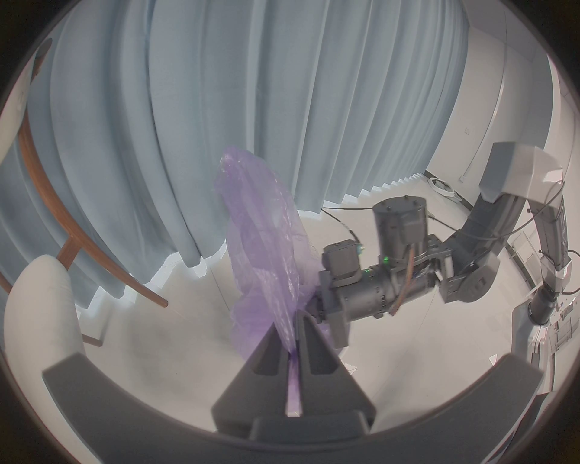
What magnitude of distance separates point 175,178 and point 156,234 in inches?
10.68

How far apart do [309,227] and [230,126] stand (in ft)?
1.833

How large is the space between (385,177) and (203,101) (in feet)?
4.247

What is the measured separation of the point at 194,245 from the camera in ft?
1.561

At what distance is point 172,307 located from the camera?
0.424 meters

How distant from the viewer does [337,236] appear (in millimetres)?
748

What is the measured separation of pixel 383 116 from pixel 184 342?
1.231 metres

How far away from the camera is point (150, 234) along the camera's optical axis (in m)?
0.409

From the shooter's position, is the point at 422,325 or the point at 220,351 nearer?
the point at 220,351

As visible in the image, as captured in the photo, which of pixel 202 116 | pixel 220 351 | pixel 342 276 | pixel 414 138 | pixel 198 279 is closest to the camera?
pixel 342 276

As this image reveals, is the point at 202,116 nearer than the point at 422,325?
Yes

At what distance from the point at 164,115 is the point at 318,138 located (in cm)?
50.1

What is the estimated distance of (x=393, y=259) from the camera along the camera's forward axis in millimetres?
154

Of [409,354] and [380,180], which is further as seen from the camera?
[380,180]

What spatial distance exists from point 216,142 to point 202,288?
0.471 meters

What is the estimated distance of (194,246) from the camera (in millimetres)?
470

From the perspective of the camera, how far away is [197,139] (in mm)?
303

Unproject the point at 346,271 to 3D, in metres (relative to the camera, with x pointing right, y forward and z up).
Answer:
(0.061, 0.160, -0.042)

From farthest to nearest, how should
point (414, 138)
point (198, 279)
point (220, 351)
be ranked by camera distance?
point (414, 138)
point (198, 279)
point (220, 351)

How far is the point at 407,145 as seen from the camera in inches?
37.27

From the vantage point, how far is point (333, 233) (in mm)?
756

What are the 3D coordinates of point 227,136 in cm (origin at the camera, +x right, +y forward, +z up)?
(-15.5, 33.7, 23.8)

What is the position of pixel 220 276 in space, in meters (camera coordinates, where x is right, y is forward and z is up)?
(-0.255, 0.533, -0.164)
